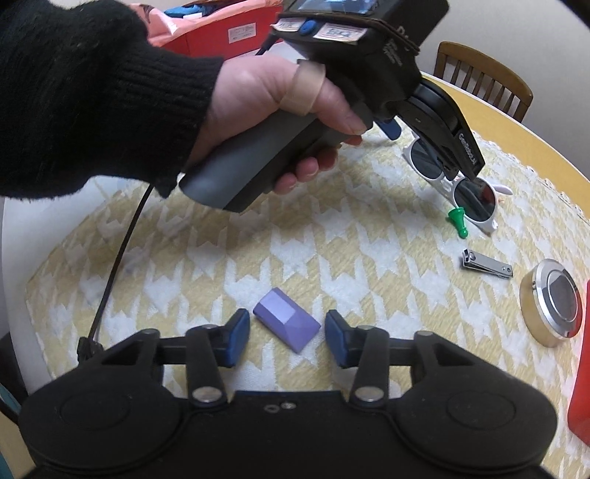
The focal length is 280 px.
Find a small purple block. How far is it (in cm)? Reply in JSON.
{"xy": [279, 313], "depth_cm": 15.6}
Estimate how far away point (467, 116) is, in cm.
33.0
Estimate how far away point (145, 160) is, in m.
0.116
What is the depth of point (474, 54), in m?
0.645
